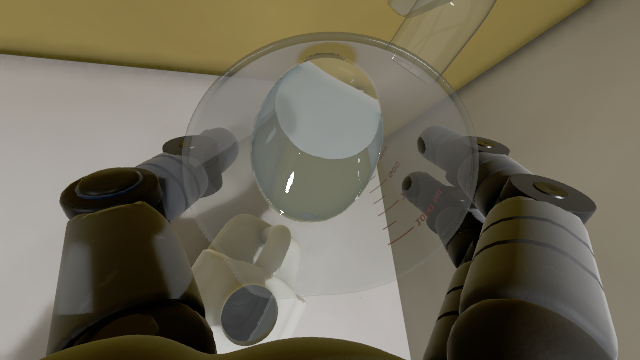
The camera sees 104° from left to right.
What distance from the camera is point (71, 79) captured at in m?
0.408

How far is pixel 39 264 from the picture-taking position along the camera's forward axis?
34.4 cm

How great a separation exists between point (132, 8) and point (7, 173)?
0.292 m

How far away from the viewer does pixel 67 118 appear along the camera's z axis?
1.292ft

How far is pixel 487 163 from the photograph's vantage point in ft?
0.338

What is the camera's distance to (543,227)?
0.063 metres

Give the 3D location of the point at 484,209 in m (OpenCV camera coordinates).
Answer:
(0.064, 0.011, 0.097)

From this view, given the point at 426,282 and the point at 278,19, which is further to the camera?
the point at 426,282

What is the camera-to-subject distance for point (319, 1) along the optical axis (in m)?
0.372

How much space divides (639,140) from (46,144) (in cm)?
91.1

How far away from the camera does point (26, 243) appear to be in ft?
1.129

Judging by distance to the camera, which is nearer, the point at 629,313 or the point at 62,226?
the point at 62,226

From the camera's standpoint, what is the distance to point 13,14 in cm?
33.4

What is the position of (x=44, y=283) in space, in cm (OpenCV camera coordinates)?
(-37.5, 14.1, 34.1)

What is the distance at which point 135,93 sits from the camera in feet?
1.430

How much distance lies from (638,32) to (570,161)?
21.2cm

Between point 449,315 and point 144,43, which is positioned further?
point 144,43

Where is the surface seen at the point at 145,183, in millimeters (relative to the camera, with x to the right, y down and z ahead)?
(-61, 1, 88)

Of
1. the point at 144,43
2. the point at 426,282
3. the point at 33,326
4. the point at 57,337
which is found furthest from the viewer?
the point at 426,282

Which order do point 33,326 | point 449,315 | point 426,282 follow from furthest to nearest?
point 426,282 > point 33,326 > point 449,315

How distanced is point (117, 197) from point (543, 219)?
0.124 meters
